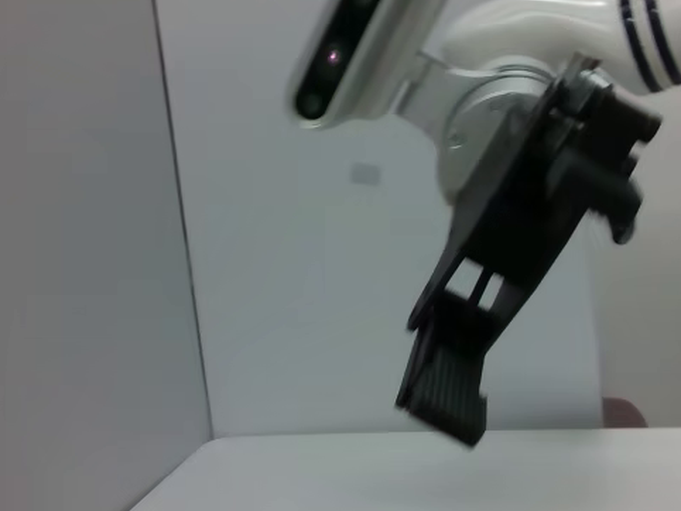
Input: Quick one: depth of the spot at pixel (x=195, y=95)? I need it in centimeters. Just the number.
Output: 89.8
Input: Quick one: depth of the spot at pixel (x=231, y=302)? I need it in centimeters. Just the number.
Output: 91.5
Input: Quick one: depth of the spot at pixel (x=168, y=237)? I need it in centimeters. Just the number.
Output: 88.6
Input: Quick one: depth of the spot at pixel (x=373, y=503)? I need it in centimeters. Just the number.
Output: 70.1
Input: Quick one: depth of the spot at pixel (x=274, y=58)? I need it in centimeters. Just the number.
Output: 87.0
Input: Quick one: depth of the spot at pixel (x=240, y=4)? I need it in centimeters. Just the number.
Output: 87.2
